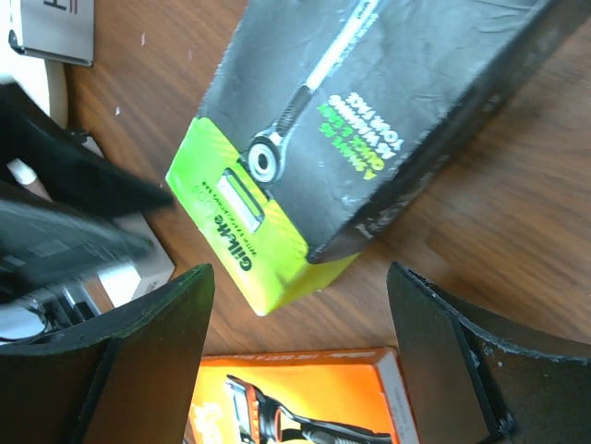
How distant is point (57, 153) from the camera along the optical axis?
0.219m

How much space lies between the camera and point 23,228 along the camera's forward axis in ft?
0.573

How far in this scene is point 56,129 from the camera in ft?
0.738

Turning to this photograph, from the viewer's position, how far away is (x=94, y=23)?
0.322 metres

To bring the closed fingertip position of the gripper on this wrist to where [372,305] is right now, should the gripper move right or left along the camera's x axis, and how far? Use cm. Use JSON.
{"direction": "right", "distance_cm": 3.9}

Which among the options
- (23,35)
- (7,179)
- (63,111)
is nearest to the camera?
(7,179)

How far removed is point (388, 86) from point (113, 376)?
0.114 m

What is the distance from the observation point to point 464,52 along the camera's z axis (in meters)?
0.108

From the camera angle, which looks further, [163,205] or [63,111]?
[63,111]

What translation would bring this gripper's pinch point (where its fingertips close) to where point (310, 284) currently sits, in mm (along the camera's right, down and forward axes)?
(5, 9, 27)

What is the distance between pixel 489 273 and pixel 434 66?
0.311 ft

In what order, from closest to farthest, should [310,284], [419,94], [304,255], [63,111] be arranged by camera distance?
1. [419,94]
2. [304,255]
3. [310,284]
4. [63,111]

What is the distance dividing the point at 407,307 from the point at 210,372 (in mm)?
184

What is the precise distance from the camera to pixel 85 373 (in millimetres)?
62

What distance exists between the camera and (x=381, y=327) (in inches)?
7.73

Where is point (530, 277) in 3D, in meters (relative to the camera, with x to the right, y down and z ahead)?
(0.096, 0.021, 0.151)

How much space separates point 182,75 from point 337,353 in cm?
21.9

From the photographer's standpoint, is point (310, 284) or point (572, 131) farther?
point (310, 284)

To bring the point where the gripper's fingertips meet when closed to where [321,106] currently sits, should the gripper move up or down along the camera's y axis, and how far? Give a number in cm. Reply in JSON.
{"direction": "up", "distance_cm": 6.4}

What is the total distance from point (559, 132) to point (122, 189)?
0.237m

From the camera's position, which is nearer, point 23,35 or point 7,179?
point 7,179

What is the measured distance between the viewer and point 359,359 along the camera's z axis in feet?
0.610

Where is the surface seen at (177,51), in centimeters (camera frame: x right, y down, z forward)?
(-9.1, -12.8, 26.2)

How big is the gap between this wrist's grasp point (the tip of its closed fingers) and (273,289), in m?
0.022

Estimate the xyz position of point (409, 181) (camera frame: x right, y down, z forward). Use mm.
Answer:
(42, -18, 142)

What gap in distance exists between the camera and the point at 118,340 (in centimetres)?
7.4
